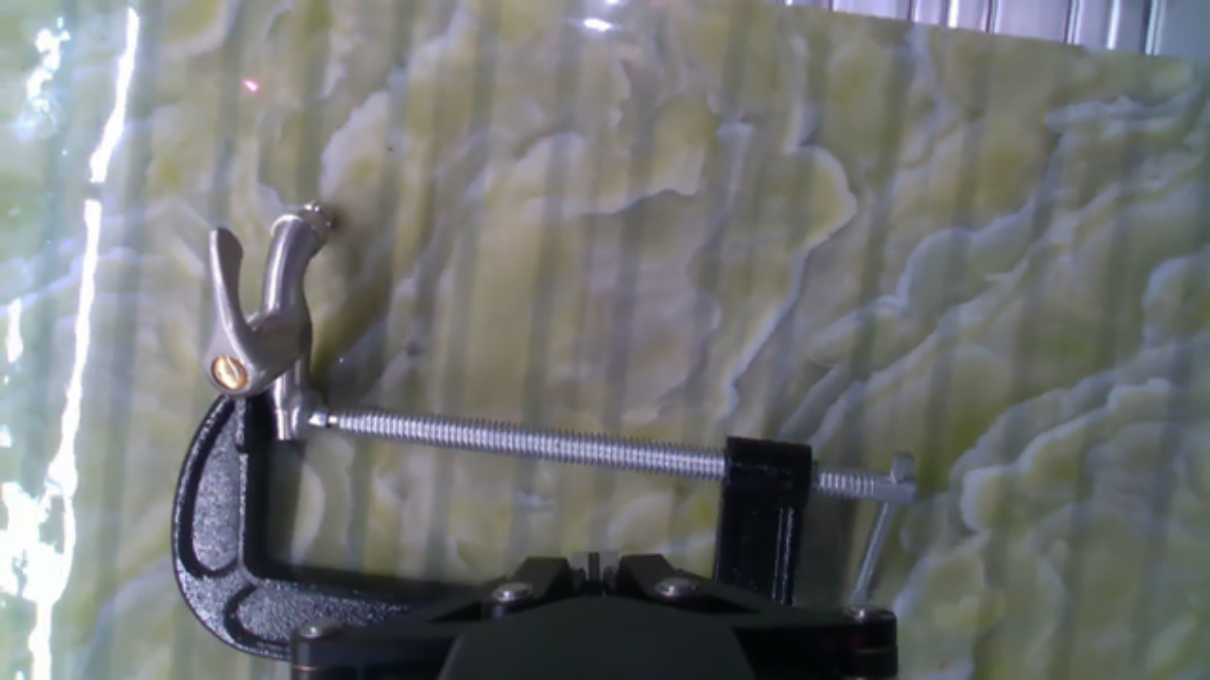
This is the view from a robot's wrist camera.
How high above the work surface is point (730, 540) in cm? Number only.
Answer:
3.9
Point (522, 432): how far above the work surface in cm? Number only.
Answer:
1.9
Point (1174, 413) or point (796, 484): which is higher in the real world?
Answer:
point (796, 484)
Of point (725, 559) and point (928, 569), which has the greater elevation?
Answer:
point (725, 559)
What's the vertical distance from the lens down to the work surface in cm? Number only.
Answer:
40.8
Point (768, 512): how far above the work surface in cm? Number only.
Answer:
4.3
